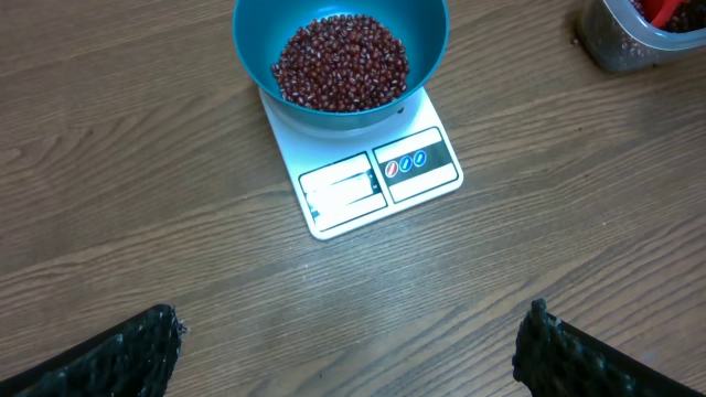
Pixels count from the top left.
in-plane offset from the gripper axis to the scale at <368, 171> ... 13 millimetres right, 50 millimetres down.
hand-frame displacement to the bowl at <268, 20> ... 75 millimetres left, 76 millimetres up, 276 millimetres forward.
